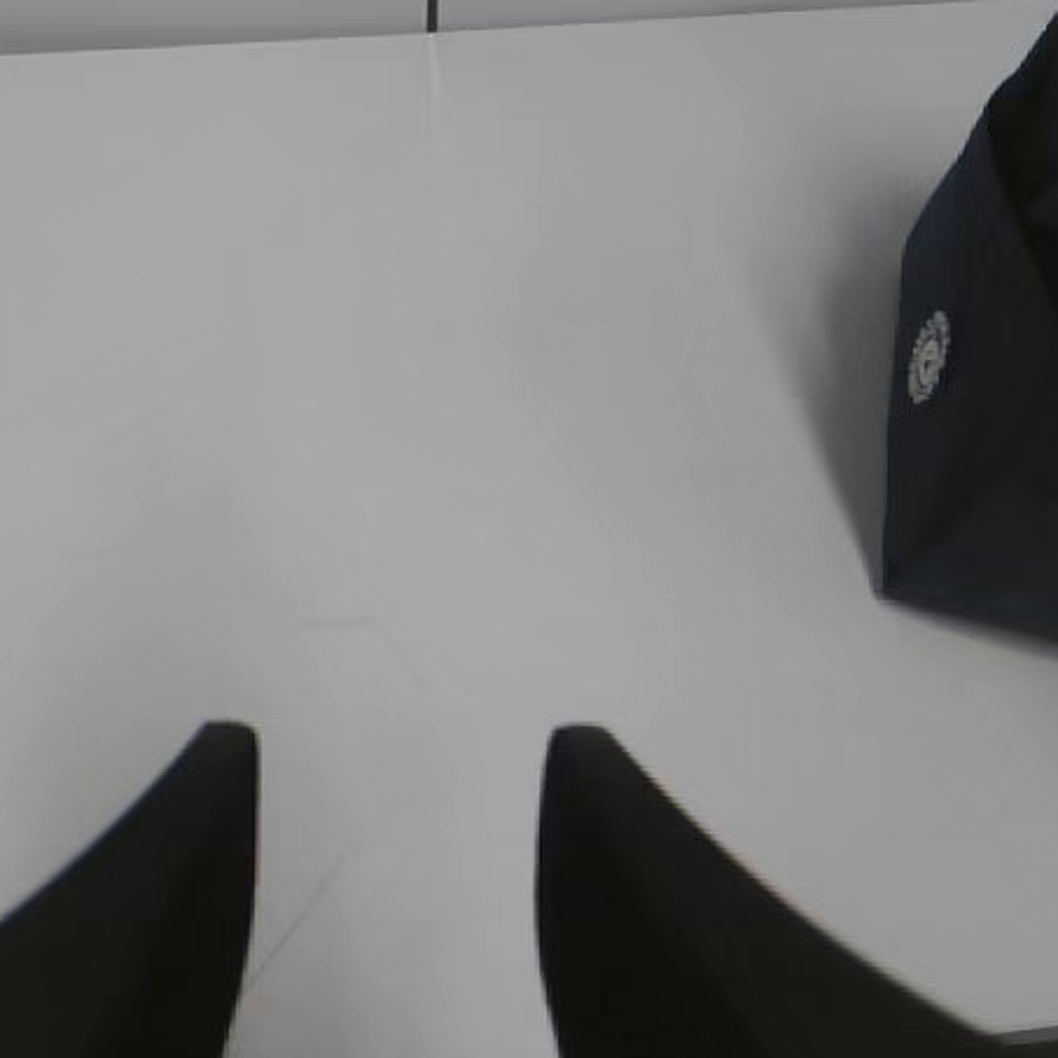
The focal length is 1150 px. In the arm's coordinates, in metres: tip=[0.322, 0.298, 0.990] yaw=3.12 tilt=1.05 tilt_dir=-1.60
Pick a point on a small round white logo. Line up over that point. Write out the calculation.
Small round white logo: pixel (928, 353)
Spot straight below the gripper: below the image
Offset right in the image ≈ 0.199 m
Offset up in the image ≈ 0.253 m
Image right, in the arm's axes = (cos(yaw), sin(yaw)) = (cos(3.12), sin(3.12)) = (-1.000, 0.022)
Image up, in the arm's axes = (-sin(yaw), cos(yaw)) = (-0.022, -1.000)
Move = offset right × image right + offset up × image up = 0.199 × (-1.000, 0.022) + 0.253 × (-0.022, -1.000) = (-0.205, -0.249) m
Target = tip + move = (0.322, 0.298) + (-0.205, -0.249) = (0.117, 0.049) m
Distance to move = √((-0.205)² + (-0.249)²) = 0.323 m
Lined up before the move (within 0.02 m)? 0.323 ≥ 0.02, so no
